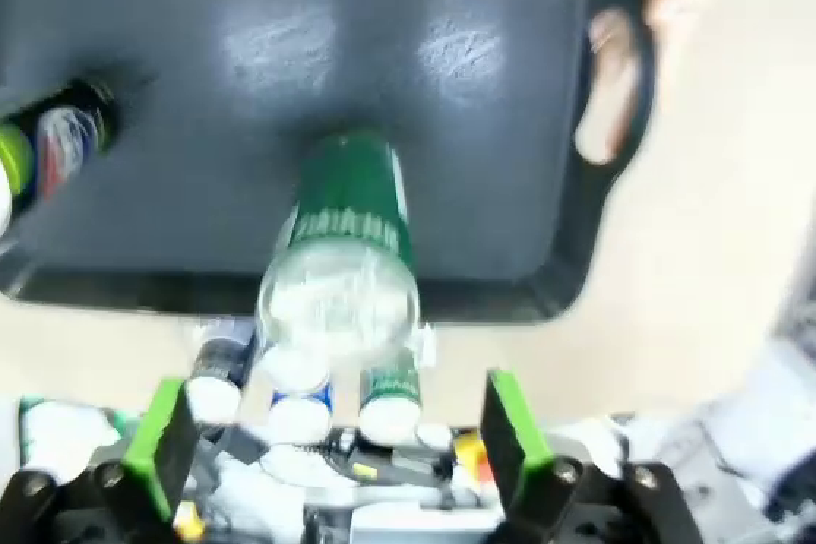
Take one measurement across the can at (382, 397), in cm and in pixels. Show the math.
Real size ≈ 4.7 cm
Endpoints: (360, 397), (420, 397)
Size in the image = 420 − 360 = 60 px
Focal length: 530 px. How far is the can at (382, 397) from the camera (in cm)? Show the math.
Depth = focal length × real size ÷ size in the image = 530 × 4.7 ÷ 60 = 41.5 cm
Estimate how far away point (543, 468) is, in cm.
9.7
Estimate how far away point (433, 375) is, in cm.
55.8
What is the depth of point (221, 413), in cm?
42.0
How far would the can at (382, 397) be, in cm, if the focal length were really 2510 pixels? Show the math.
Depth = focal length × real size ÷ size in the image = 2510 × 4.7 ÷ 60 = 196.6 cm
